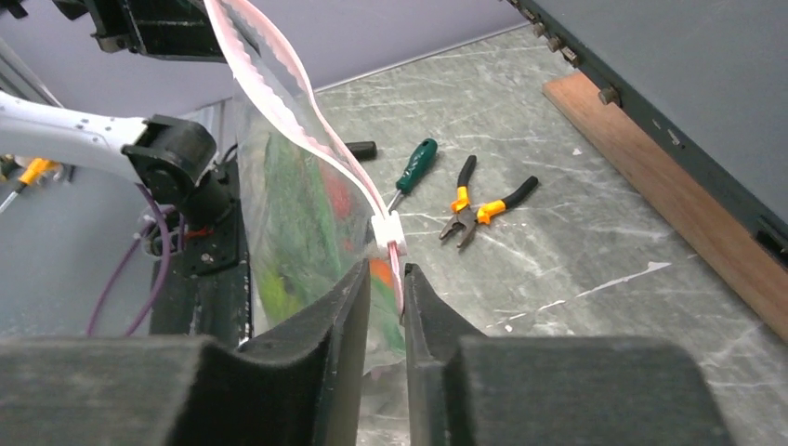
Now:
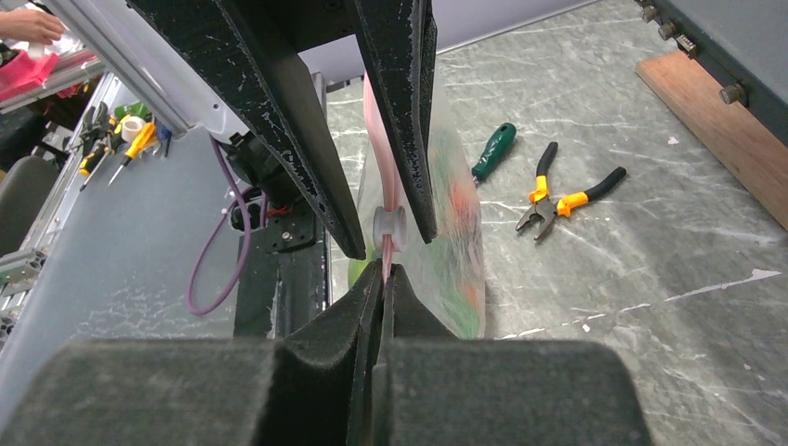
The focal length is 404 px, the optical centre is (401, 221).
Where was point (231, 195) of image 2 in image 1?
[146, 219]
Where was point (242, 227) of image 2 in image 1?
[158, 251]
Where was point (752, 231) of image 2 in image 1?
[645, 229]
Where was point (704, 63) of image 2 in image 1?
[586, 71]
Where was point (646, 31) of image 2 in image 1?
[549, 57]
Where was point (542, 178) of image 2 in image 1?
[462, 189]
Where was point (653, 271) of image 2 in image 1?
[566, 270]
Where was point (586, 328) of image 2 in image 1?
[509, 328]
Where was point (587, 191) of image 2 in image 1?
[504, 199]
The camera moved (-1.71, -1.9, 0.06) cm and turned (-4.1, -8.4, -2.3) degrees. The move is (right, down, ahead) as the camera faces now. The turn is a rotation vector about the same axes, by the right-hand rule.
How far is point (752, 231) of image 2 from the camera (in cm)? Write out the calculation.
In image 1: (645, 229)
Lens distortion: small
Corrected for the turn = (645, 229) rotated by (4.1, 8.4, 2.3) degrees = (734, 211)
Shift in y = 211 − 231 = -20 px
Pixels from centre = 211 − 221 = -10 px
Depth = (focal length × move down − pixels from centre × move ahead) ÷ shift = (404 × (-1.9) − (-10) × 0.06) ÷ (-20) = (-767.6 − (-0.6)) ÷ (-20) = -767 ÷ (-20) = 38.4 cm
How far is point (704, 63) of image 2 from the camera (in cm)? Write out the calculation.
In image 1: (586, 71)
Lens distortion: small
Corrected for the turn = (586, 71) rotated by (4.1, 8.4, 2.3) degrees = (678, 32)
Shift in y = 32 − 63 = -31 px
Pixels from centre = 32 − 221 = -189 px
Depth = (focal length × move down − pixels from centre × move ahead) ÷ shift = (404 × (-1.9) − (-189) × 0.06) ÷ (-31) = (-767.6 − (-11.34)) ÷ (-31) = -756.26 ÷ (-31) = 24.4 cm
